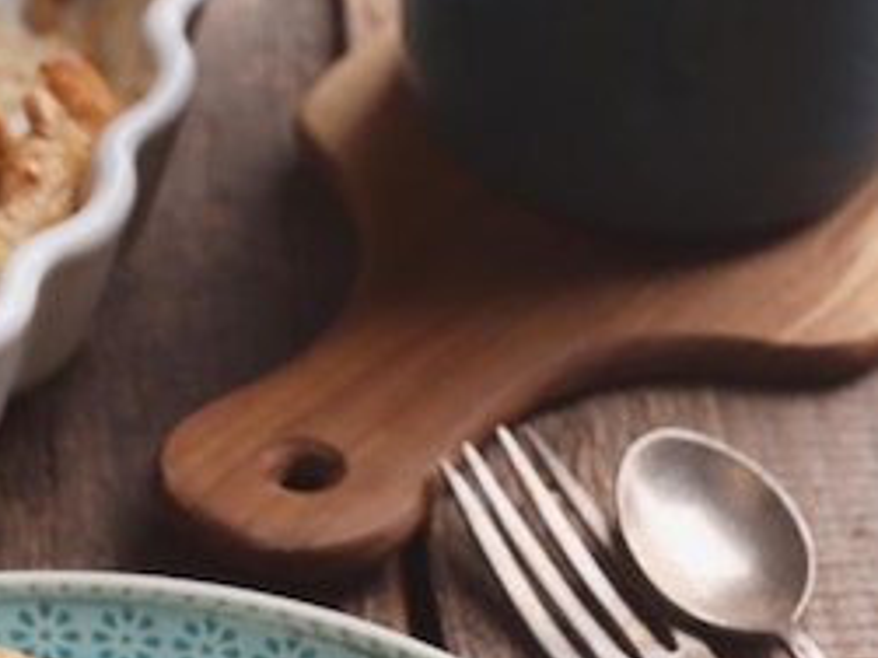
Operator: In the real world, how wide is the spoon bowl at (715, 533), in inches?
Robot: 1.0in wide.
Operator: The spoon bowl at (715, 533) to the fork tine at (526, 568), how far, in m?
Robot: roughly 0.032m
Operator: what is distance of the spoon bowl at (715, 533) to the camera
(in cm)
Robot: It's about 75.8cm away.
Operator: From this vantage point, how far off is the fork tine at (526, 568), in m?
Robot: The fork tine at (526, 568) sits about 0.753m away.
